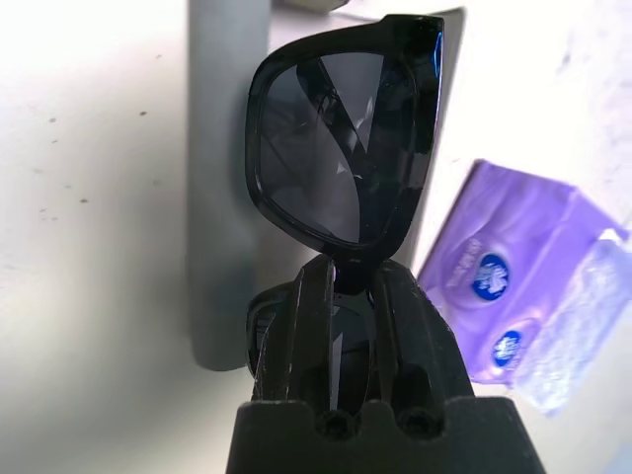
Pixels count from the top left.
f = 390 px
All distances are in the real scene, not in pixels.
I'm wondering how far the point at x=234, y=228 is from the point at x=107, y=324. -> They're about 2.9 in apart.
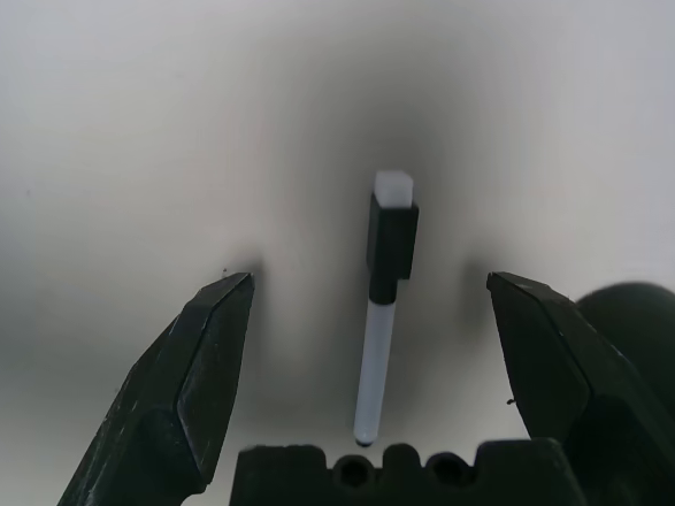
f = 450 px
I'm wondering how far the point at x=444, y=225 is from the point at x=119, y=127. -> They're about 3.8 in apart.
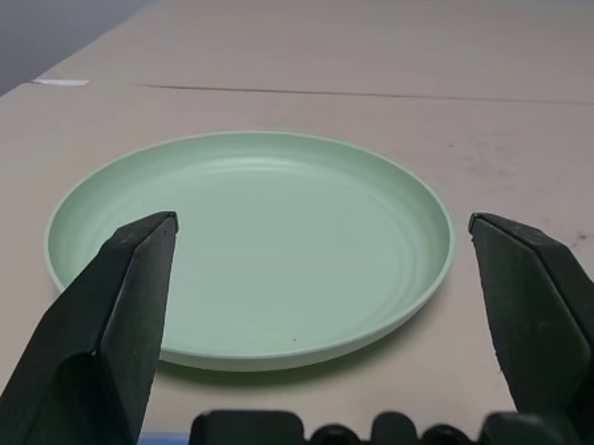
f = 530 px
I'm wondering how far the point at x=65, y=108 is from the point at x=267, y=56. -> They're about 9.6 in apart.
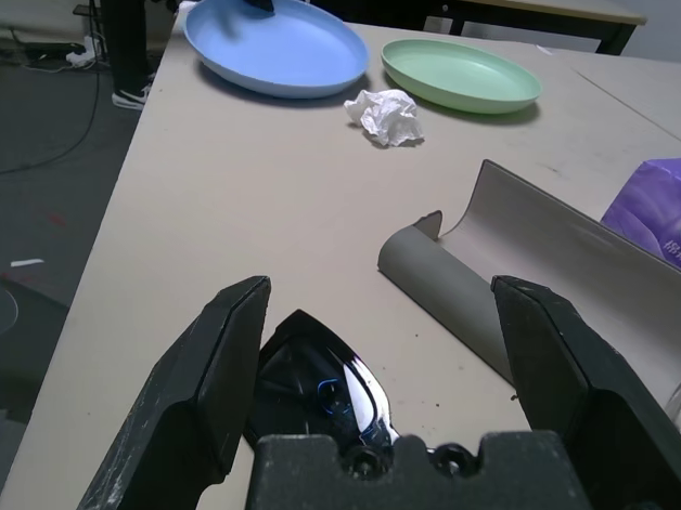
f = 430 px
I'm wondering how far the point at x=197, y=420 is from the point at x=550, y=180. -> They're about 14.8 in apart.
